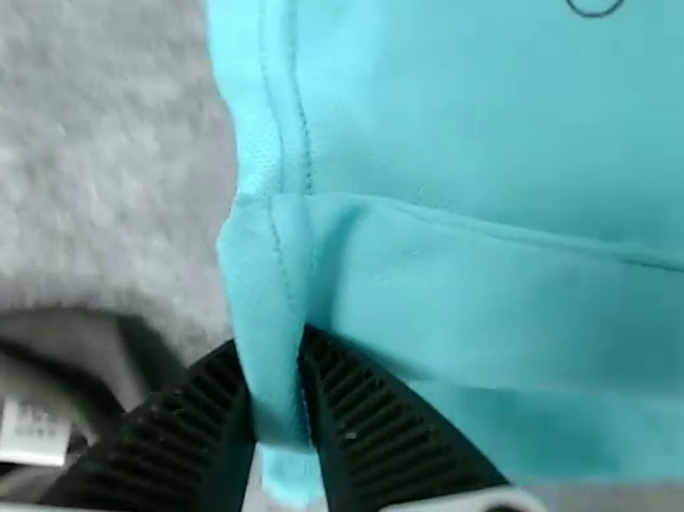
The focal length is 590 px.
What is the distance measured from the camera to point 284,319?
12.9 cm

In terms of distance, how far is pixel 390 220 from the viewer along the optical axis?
139 millimetres

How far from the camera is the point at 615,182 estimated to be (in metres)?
0.137

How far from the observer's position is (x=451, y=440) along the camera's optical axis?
94 millimetres

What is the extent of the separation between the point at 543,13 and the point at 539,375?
3.27 inches

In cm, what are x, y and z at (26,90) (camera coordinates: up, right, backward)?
(3.9, -7.4, -13.5)

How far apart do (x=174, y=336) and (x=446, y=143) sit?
0.085 m

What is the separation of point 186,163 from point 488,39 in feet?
0.244

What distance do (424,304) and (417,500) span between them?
6.7cm

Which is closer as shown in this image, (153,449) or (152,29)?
(153,449)

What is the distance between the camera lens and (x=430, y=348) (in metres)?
0.146

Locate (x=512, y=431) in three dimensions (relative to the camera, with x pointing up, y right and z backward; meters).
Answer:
(-0.044, 0.043, -0.154)

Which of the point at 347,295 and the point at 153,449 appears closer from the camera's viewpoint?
the point at 153,449

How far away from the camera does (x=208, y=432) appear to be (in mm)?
98

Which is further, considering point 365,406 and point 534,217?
point 534,217

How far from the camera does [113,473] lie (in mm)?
85

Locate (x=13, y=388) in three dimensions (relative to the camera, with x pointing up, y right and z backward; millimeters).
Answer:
(-29, -72, -129)

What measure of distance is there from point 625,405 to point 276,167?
10.3cm

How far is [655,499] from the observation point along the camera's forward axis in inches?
6.91

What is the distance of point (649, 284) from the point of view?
0.143 meters

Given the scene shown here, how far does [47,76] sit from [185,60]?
0.032 metres
